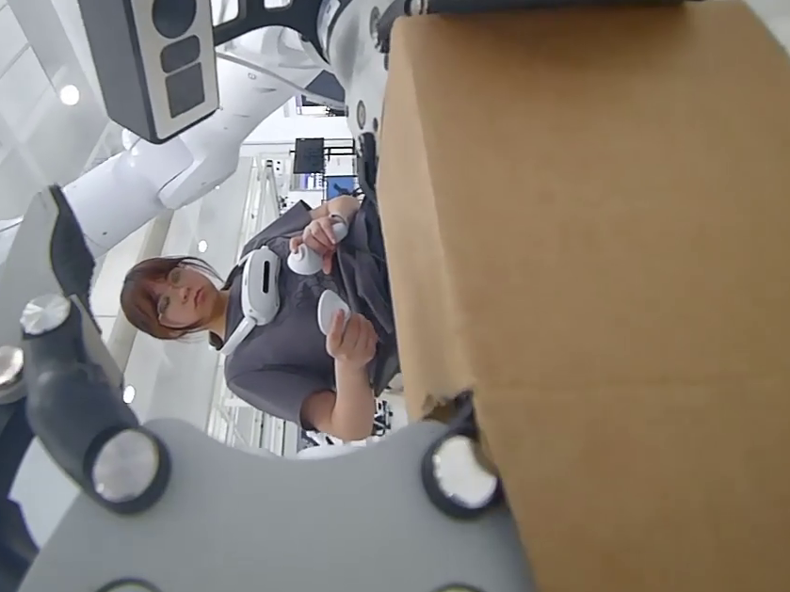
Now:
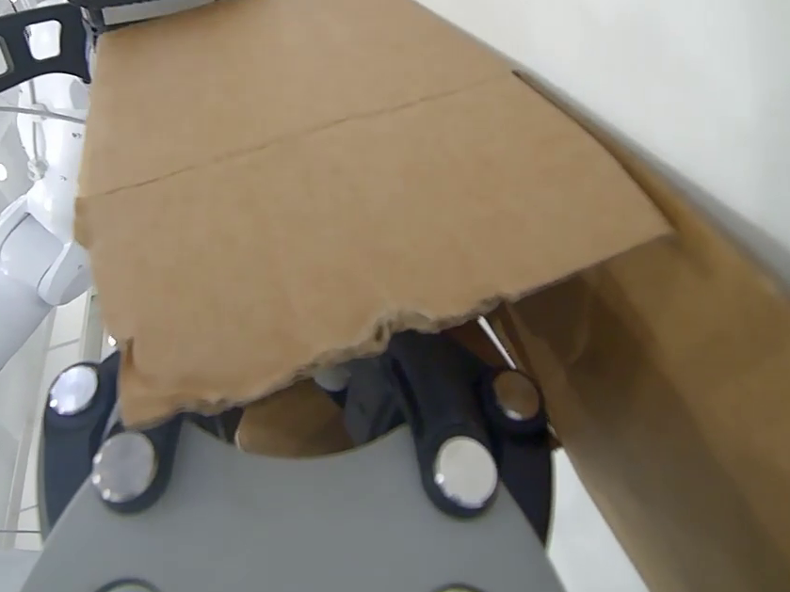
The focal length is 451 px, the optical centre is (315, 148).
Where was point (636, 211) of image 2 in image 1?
out of view
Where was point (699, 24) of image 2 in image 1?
out of view
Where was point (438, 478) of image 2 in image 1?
on the gripper
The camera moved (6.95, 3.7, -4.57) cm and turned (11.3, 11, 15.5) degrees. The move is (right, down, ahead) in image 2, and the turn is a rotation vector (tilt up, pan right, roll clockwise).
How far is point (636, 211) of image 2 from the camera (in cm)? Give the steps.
Same point in image 1: out of view, so can't triangulate
Depth by eye: about 5.5 cm
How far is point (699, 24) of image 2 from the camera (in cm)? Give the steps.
Same point in image 1: out of view, so can't triangulate
Depth by eye: about 4.4 cm
